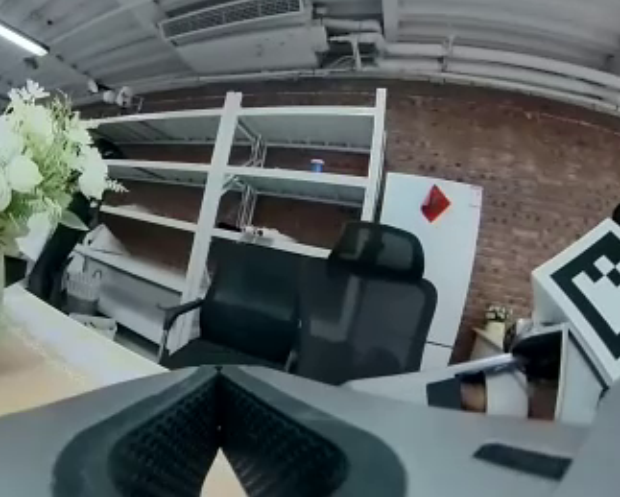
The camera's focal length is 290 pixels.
> depth of point x=267, y=64
(A) 1.48 meters (B) 2.23 meters (C) 0.99 meters
(B)
> Quick check: how far is point x=476, y=281 from point x=379, y=25?
(A) 1.21 meters (B) 2.99 meters (C) 1.90 meters
(C)
> Compute the depth of point x=476, y=281 in camera coordinates.
(A) 2.06 meters (B) 3.55 meters (C) 1.20 meters (D) 0.70 meters
(A)
> Determine the distance from point x=457, y=342 to point x=413, y=83.
(A) 1.95 meters (B) 2.88 meters
(A)
